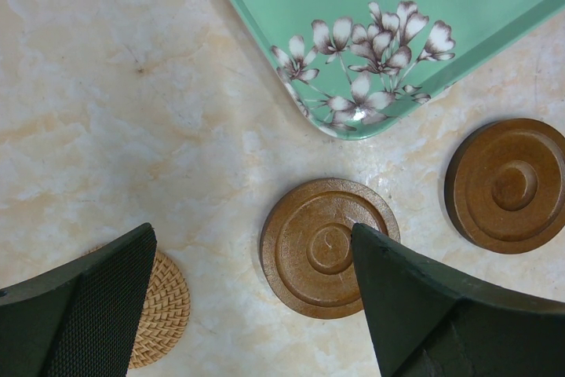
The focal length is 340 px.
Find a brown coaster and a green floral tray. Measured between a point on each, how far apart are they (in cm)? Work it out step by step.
Brown coaster: at (312, 217), depth ≈ 25.6 cm
Green floral tray: at (366, 56), depth ≈ 25.3 cm
Difference across the image ≈ 12.7 cm
Depth difference = 25.6 - 25.3 = 0.3 cm
Distance = √(difference across the image² + depth difference²) = √(12.7² + 0.3²) = 12.7 cm
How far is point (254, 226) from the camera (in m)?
0.26
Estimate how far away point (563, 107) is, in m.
0.28
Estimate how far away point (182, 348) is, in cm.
26.6
